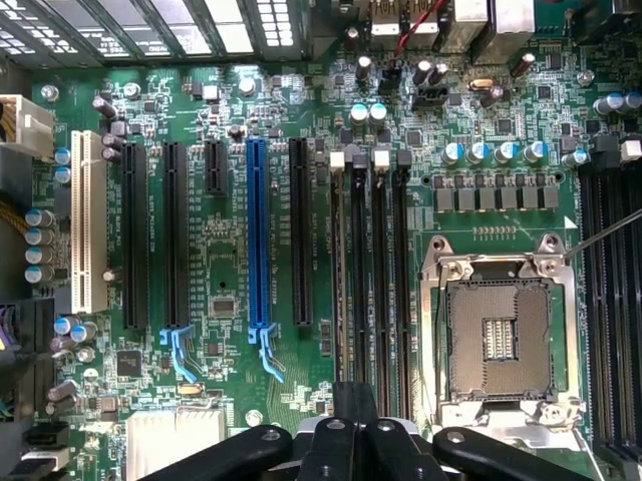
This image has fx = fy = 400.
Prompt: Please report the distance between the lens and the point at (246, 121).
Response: 7.9 in

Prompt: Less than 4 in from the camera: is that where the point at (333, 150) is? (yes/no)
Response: no

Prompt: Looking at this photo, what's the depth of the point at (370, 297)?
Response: 7.6 in

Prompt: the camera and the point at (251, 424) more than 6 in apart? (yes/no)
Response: yes

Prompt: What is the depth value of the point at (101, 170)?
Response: 7.6 in

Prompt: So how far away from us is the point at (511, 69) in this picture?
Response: 7.8 in

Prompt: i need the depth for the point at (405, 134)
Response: 7.8 in

